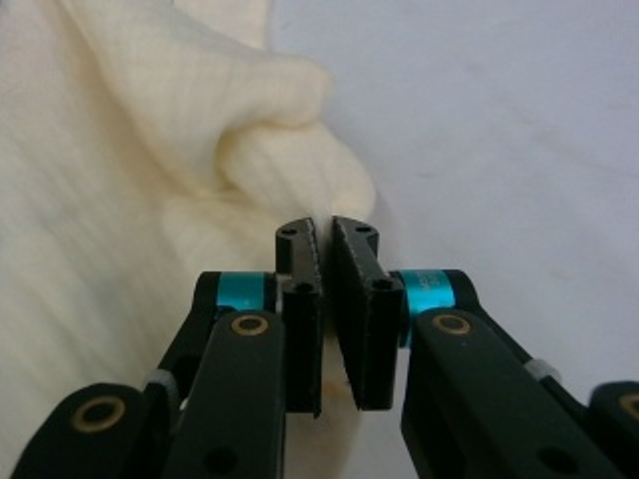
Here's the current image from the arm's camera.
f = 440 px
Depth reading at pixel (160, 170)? 6.3 inches
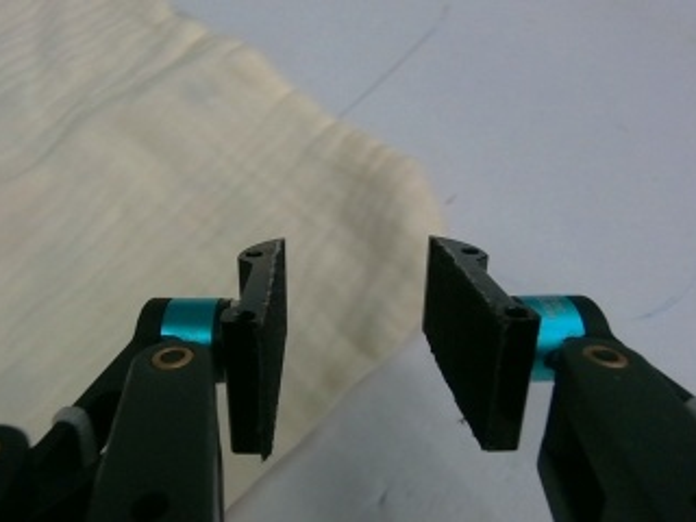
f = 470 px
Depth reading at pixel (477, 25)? 8.1 inches
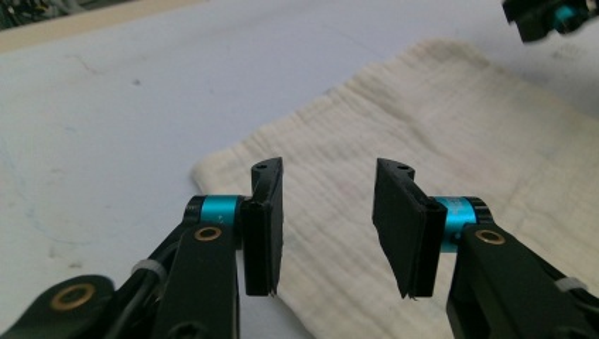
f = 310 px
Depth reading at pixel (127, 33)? 10.9 inches
